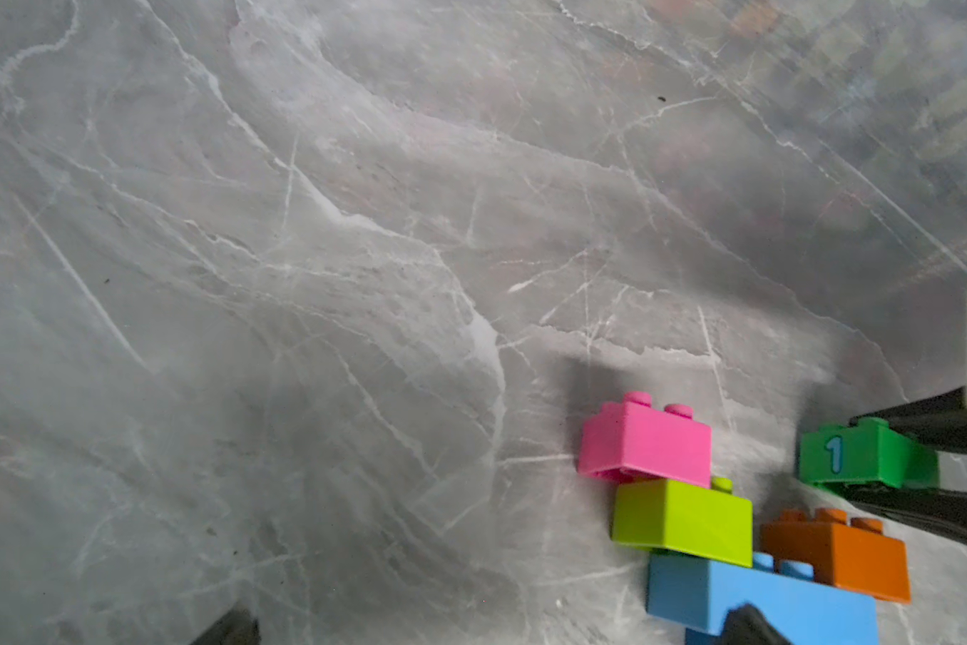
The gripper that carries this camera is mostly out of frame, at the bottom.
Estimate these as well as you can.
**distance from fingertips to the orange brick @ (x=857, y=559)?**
Around 5.3in

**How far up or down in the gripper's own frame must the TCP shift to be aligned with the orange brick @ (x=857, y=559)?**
1.5in down

